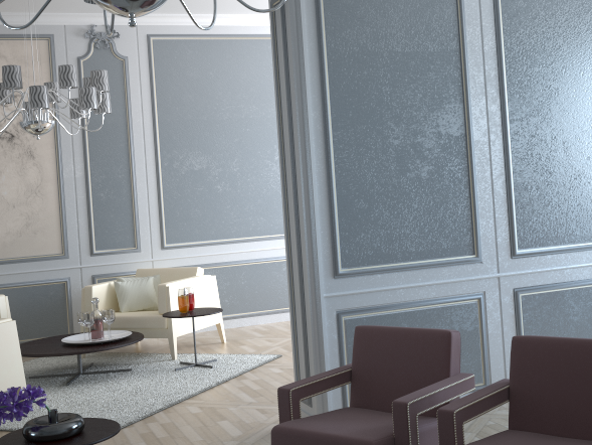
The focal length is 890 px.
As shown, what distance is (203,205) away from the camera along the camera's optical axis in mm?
7812

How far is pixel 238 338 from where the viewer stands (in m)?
7.32

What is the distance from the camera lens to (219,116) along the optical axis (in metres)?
7.85

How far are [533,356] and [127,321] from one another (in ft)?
13.9

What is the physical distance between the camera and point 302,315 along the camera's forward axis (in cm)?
436

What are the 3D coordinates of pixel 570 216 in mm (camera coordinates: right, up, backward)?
(1482, 29, -4751)

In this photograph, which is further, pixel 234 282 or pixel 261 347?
pixel 234 282

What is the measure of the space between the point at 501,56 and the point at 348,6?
2.90 feet

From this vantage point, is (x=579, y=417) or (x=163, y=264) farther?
(x=163, y=264)

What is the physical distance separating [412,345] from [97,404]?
259 centimetres

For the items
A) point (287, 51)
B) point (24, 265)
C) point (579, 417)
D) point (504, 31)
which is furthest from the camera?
point (24, 265)

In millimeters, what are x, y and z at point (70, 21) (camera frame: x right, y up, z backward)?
(-1862, 1662, -7411)

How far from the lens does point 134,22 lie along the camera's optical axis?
2286 mm

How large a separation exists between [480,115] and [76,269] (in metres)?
4.12

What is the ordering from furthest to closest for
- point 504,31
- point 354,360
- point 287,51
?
point 504,31 → point 287,51 → point 354,360

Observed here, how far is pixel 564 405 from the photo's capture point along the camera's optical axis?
2.90m

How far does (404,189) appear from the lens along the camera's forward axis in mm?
4425

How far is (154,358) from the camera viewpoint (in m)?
6.64

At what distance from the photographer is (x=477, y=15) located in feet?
14.9

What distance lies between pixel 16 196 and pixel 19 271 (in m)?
0.60

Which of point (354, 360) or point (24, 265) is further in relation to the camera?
point (24, 265)

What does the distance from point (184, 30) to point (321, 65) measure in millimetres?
3748

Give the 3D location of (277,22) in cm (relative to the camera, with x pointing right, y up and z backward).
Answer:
(-9, 99, -440)
